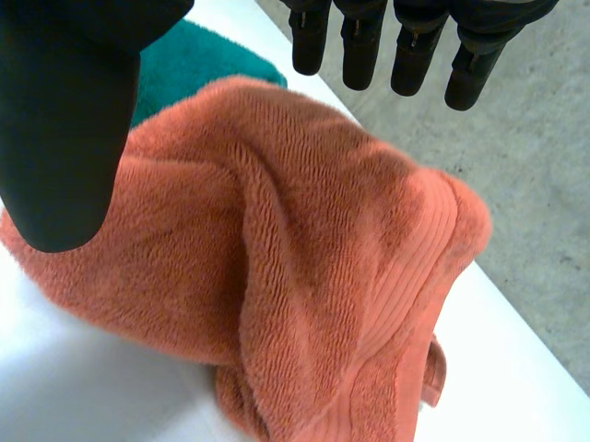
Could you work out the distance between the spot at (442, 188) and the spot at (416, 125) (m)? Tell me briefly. Somewhere around 0.458 m.
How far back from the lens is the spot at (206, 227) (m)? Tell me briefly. Maybe 0.202 m.
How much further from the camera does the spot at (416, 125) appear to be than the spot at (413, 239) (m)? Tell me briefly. My estimate is 0.428 m.
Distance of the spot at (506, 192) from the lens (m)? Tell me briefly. Estimated at 0.562 m.
